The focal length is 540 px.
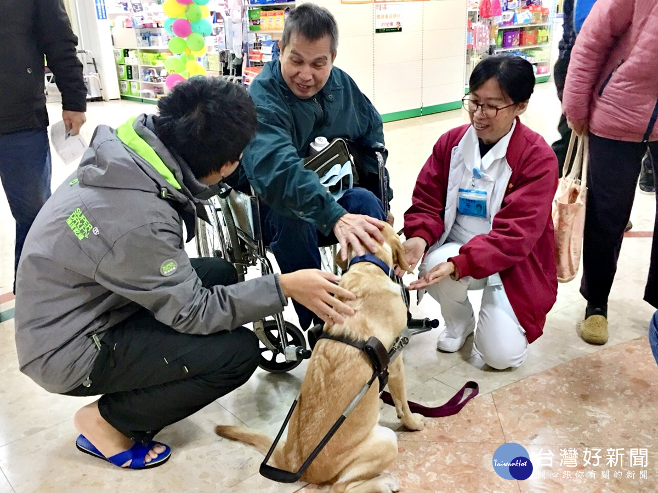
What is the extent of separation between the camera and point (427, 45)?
780cm

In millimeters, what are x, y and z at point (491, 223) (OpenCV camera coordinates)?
(651, -93, 2154)

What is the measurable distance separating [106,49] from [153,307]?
10.7 meters

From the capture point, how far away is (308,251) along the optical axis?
2002 mm

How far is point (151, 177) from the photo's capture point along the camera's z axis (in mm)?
1395

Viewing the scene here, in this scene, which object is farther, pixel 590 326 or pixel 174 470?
pixel 590 326

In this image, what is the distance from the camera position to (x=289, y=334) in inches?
86.1

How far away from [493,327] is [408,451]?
634 mm

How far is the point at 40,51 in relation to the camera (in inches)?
99.0

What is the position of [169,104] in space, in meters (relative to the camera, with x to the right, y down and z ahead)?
(-0.43, -0.38, 1.44)

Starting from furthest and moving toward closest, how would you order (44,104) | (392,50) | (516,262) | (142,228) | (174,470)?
(392,50) > (44,104) > (516,262) > (174,470) > (142,228)

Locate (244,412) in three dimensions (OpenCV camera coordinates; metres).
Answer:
(-0.31, 0.61, 1.99)

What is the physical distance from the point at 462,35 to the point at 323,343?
7755 mm

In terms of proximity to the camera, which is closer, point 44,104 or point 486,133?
point 486,133

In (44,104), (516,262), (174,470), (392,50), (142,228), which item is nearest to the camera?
(142,228)

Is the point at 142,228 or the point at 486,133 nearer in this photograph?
the point at 142,228

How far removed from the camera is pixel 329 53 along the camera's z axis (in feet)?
6.31

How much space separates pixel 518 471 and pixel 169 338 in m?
1.12

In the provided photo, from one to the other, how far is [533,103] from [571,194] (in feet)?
22.9

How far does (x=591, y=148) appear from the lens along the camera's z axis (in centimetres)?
223

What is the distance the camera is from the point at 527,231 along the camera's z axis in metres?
1.99

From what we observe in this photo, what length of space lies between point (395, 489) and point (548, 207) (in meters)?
1.16

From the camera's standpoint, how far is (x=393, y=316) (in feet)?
5.42
